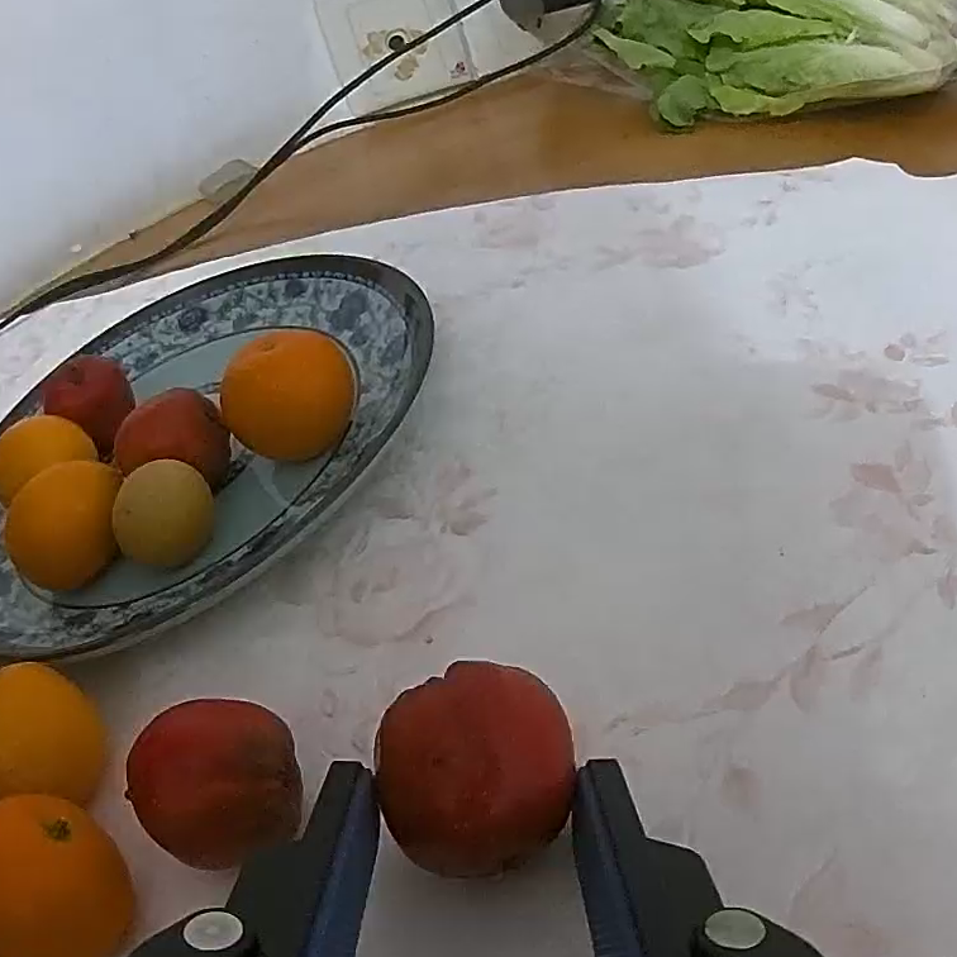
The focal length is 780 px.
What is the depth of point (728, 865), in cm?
11.6
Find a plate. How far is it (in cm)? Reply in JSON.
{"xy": [367, 306], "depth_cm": 23.8}
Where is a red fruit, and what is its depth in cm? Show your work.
Position in the image: (474, 752)
Edge pixels: (464, 662), (486, 875)
Span in pixels = √((486 - 464)² + (875 - 662)²) = 214 px
Actual span ≈ 3.3 cm
Distance from the camera = focal length × actual span / span in pixels = 780 × 3.3 / 214 = 12.0 cm
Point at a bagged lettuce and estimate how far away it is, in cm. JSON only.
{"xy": [727, 32], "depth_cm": 30.3}
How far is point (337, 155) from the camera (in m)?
0.415
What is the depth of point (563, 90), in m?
0.397
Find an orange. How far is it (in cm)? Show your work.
Position in the image: (290, 386)
Edge pixels: (287, 329), (287, 461)
Span in pixels = 461 - 329 = 132 px
Actual span ≈ 3.4 cm
Distance from the camera = focal length × actual span / span in pixels = 780 × 3.4 / 132 = 20.1 cm
